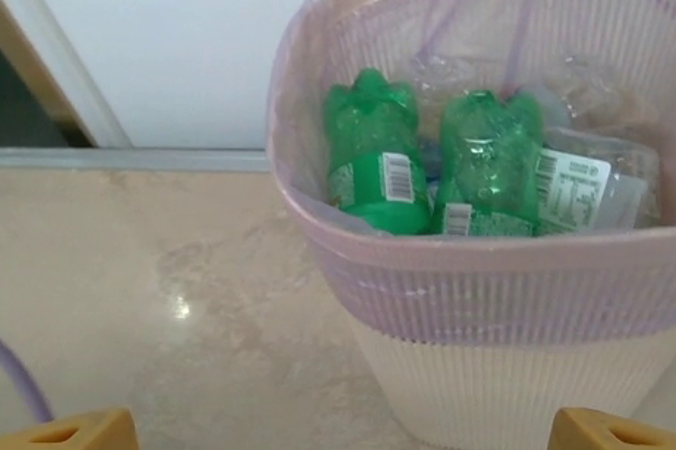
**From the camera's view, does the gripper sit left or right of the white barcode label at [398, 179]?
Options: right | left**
left

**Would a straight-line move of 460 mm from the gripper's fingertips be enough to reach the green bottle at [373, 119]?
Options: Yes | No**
Yes

